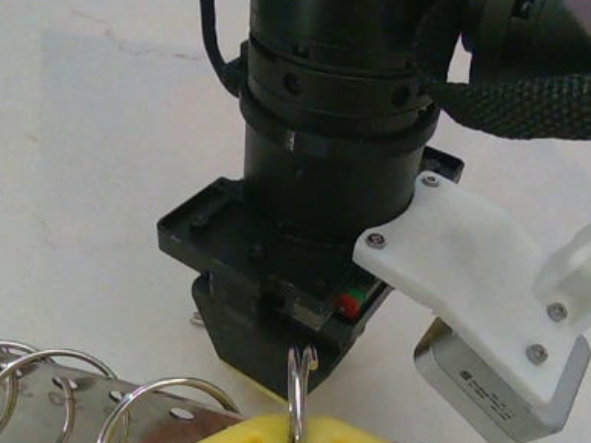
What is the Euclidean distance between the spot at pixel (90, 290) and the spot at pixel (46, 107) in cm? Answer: Around 15.1 cm, point to point.
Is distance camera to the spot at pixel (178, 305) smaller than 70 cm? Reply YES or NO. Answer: YES
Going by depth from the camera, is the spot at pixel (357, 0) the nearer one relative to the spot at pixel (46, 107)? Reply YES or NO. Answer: YES
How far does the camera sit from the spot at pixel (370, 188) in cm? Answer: About 17.3 cm.
